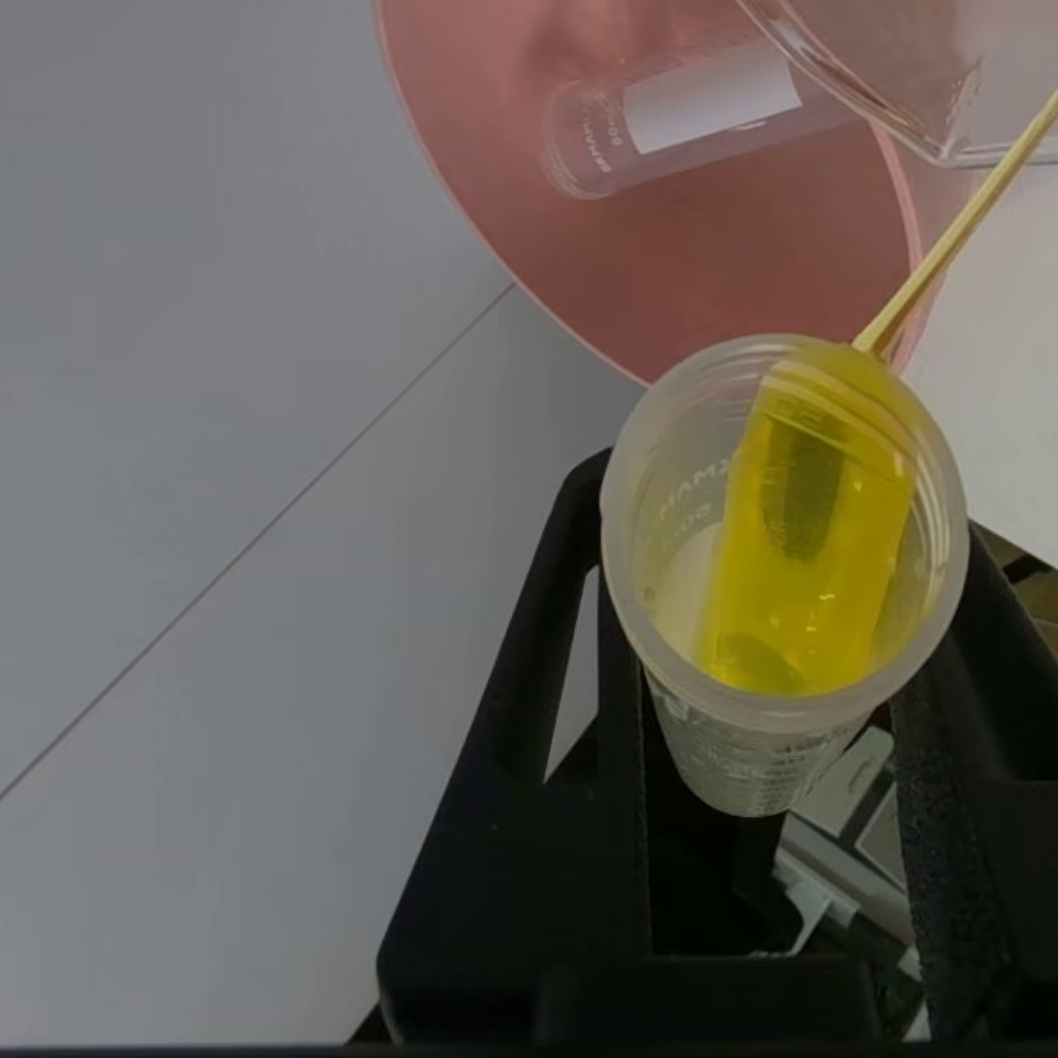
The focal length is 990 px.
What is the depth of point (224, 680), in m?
0.412
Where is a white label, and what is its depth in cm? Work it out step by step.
Position in the image: (720, 92)
Edge pixels: (697, 61), (719, 131)
Apparent size = sqrt((719 - 697)**2 + (131 - 61)**2) = 73 px
Physical size ~ 1.6 cm
Depth = focal length * physical size / apparent size = 990 * 1.6 / 73 = 21.7 cm
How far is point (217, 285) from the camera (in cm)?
31.7
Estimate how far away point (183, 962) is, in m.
0.467
